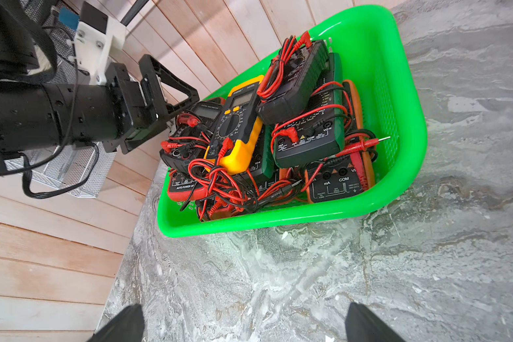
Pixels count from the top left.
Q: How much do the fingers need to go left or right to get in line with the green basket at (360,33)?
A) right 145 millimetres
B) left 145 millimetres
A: A
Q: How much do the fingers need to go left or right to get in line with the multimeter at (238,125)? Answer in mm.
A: left 13 millimetres
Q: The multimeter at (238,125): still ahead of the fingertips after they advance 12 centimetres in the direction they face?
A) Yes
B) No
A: A
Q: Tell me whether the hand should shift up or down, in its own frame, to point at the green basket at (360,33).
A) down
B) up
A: B
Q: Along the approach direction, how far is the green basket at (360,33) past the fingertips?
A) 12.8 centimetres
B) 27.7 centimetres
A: B
